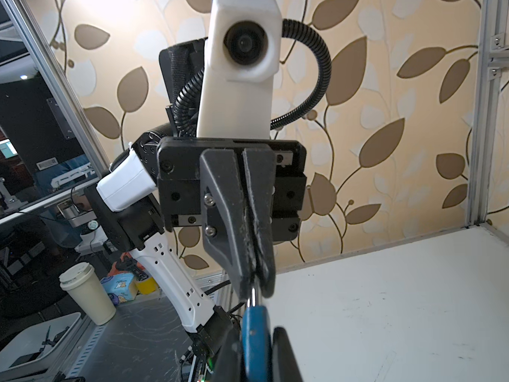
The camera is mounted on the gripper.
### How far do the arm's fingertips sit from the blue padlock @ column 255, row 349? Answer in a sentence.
The distance from the fingertips to the blue padlock @ column 255, row 349 is 1.8 cm.

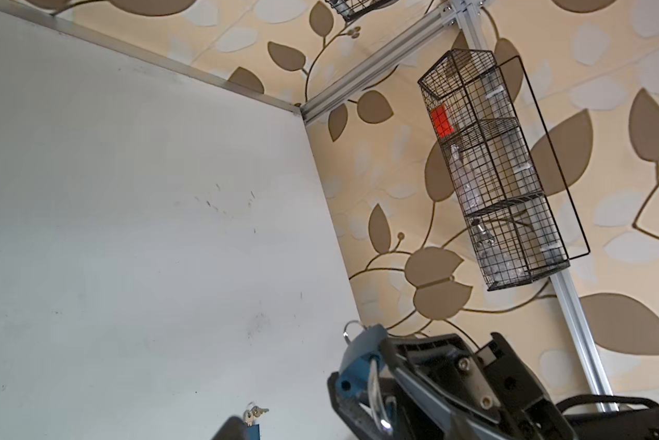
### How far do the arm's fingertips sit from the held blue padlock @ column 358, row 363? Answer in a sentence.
The distance from the fingertips to the held blue padlock @ column 358, row 363 is 5.2 cm.

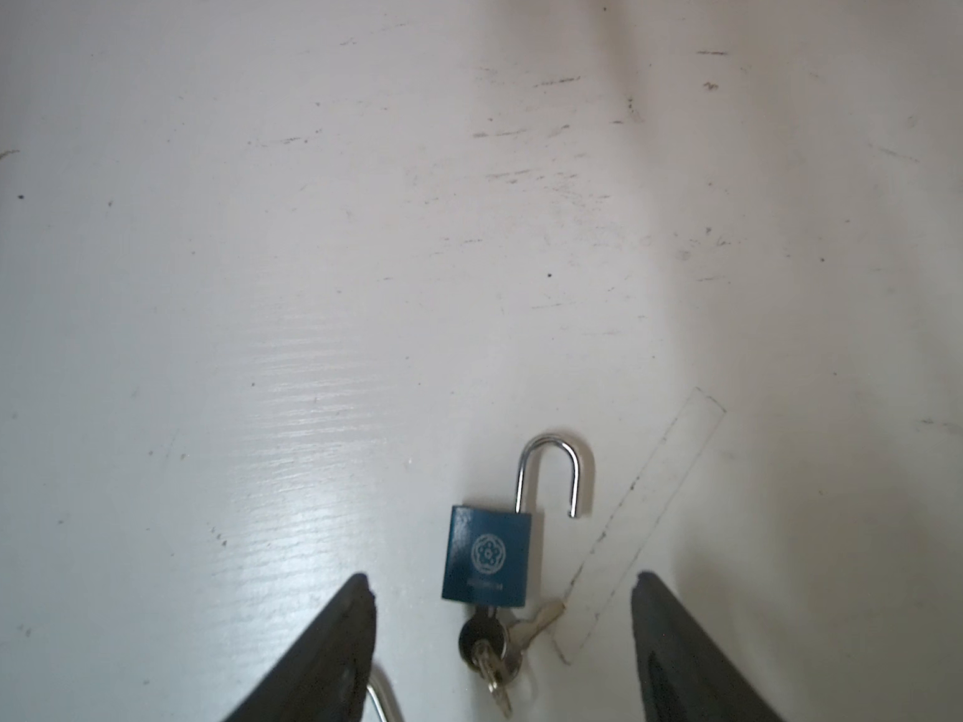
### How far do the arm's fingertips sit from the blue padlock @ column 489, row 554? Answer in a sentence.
The distance from the fingertips to the blue padlock @ column 489, row 554 is 3.0 cm.

